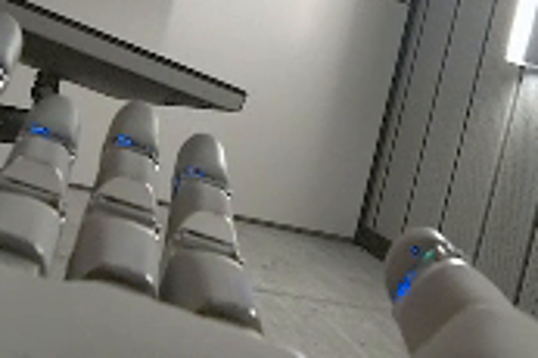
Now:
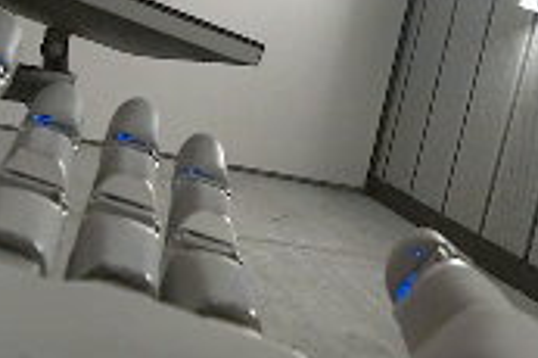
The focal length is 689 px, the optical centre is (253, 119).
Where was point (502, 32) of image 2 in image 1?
[489, 85]
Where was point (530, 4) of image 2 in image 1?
[516, 58]
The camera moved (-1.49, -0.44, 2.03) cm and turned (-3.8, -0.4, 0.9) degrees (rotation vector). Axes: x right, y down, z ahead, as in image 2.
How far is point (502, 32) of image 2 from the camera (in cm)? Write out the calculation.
In image 1: (489, 85)
Lens distortion: small, but non-square pixels can throw off triangulation
Estimated depth ~ 216.8 cm
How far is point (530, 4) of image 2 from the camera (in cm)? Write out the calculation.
In image 1: (516, 58)
Lens distortion: small, but non-square pixels can throw off triangulation
Estimated depth ~ 192.4 cm
